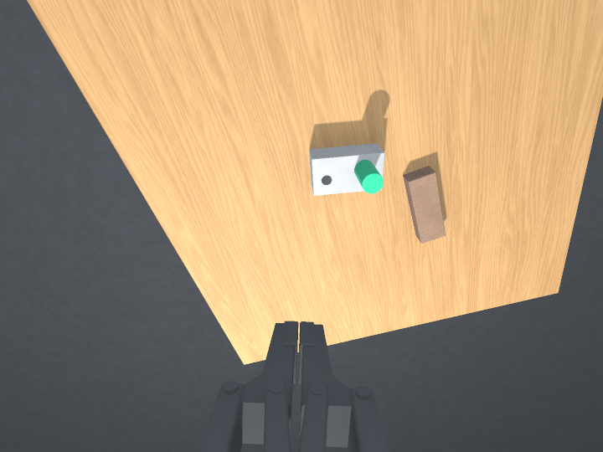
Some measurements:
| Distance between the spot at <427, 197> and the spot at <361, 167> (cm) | 13 |
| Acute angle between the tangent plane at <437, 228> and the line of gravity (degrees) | 90 |
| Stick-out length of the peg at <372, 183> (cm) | 4 |
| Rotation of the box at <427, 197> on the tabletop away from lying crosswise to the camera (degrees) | 70 |
